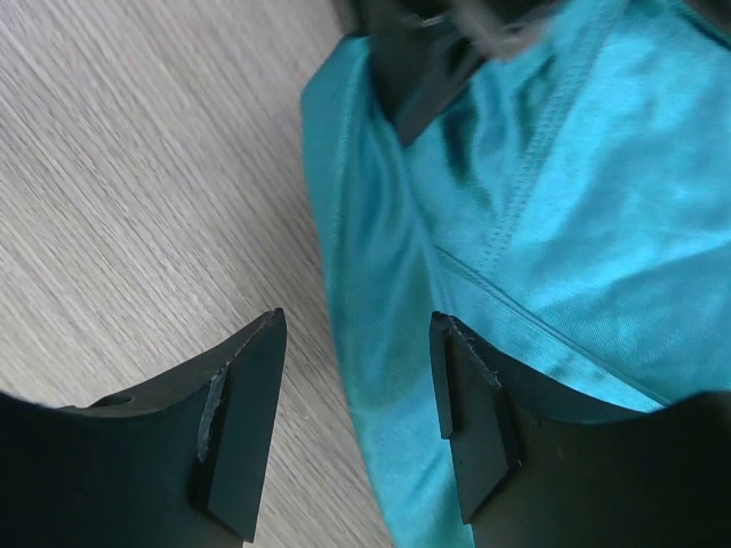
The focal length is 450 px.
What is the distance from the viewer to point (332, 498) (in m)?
0.20

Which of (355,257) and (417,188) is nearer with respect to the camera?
(355,257)

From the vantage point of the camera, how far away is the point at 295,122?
0.17 meters

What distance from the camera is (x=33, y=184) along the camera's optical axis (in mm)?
163

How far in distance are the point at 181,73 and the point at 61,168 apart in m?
0.06

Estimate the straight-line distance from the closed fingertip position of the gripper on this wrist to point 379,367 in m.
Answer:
0.03

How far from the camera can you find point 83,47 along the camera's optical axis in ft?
0.53

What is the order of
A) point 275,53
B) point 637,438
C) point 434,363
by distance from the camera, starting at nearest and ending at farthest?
point 637,438 → point 434,363 → point 275,53

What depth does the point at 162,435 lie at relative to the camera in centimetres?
6.3

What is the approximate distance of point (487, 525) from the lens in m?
0.09

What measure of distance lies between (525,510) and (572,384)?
5.80 inches

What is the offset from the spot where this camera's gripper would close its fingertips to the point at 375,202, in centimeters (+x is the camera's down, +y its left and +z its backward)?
(-4.3, -0.6, -0.9)

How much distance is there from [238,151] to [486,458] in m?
0.14

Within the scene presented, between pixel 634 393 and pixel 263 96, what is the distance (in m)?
0.21

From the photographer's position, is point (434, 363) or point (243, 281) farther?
point (243, 281)

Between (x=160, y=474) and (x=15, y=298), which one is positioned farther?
(x=15, y=298)

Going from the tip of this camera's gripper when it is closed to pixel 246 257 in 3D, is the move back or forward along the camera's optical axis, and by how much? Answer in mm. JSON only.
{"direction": "forward", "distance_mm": 29}

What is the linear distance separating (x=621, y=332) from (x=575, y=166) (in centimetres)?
8.0

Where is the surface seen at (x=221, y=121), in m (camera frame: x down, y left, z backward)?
(-0.058, 0.056, -0.170)

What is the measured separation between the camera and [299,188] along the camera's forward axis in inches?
6.99

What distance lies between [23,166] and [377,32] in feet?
0.46

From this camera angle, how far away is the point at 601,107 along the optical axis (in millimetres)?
188

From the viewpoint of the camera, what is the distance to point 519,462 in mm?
71

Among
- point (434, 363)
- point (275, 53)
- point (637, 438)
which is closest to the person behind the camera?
point (637, 438)

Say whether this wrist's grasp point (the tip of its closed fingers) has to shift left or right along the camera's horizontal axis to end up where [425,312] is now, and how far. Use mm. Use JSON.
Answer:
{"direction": "right", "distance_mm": 24}

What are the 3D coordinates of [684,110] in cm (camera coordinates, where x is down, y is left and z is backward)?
(-7.2, -14.0, -19.5)

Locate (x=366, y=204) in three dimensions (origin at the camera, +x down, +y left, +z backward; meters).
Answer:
(-0.024, 0.000, -0.157)
